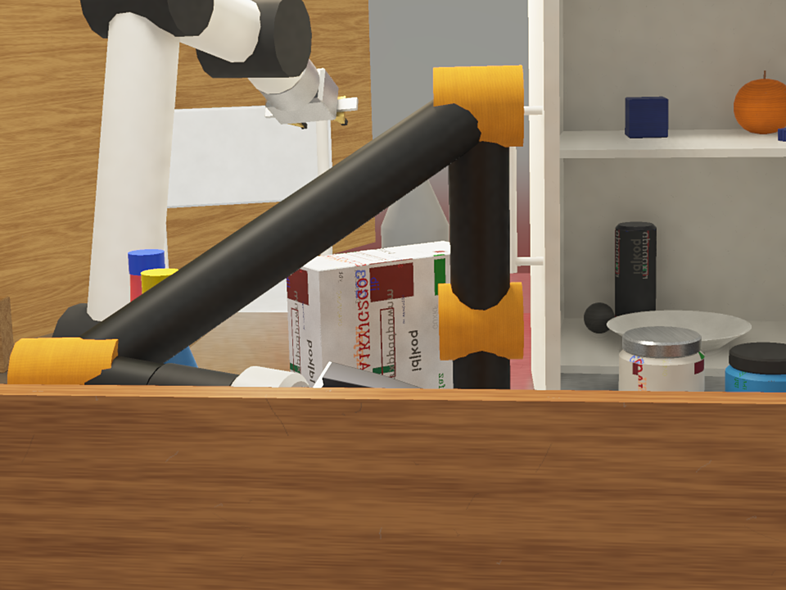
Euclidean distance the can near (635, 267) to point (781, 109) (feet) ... 1
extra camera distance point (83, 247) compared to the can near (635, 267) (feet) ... 10
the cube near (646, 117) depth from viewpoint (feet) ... 6
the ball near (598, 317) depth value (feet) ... 6
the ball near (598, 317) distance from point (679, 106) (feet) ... 1
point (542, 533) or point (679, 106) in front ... point (542, 533)
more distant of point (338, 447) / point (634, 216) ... point (634, 216)
